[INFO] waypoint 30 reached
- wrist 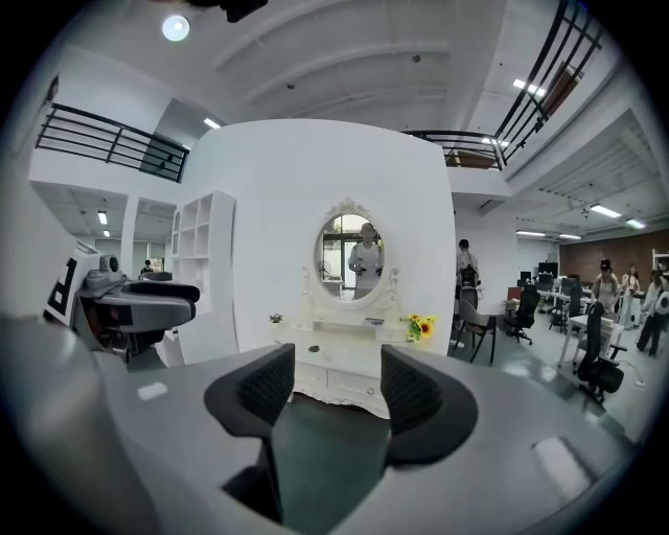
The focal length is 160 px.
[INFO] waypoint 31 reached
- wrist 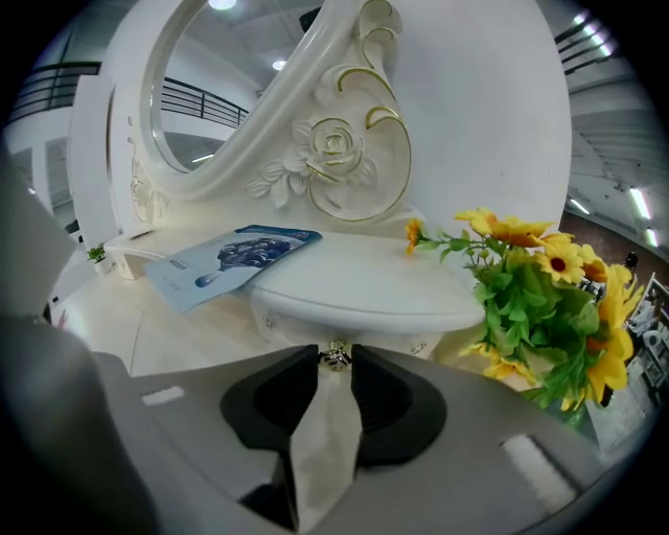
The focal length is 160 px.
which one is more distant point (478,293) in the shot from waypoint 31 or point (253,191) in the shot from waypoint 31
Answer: Of point (478,293) in the shot from waypoint 31 and point (253,191) in the shot from waypoint 31, the one with the larger depth is point (253,191) in the shot from waypoint 31.
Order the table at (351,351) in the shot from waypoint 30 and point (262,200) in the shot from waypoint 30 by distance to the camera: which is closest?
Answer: Looking at the table at (351,351) in the shot from waypoint 30 and point (262,200) in the shot from waypoint 30, what sits nearer the lens is the table at (351,351) in the shot from waypoint 30.
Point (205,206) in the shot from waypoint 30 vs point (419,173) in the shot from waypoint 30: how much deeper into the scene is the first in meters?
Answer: Relative to the camera, point (205,206) in the shot from waypoint 30 is deeper than point (419,173) in the shot from waypoint 30 by 0.434 m.
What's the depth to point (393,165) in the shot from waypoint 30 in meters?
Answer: From the look of it, point (393,165) in the shot from waypoint 30 is 0.924 m from the camera.
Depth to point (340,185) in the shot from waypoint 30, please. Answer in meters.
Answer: Point (340,185) in the shot from waypoint 30 sits 1.029 m from the camera.
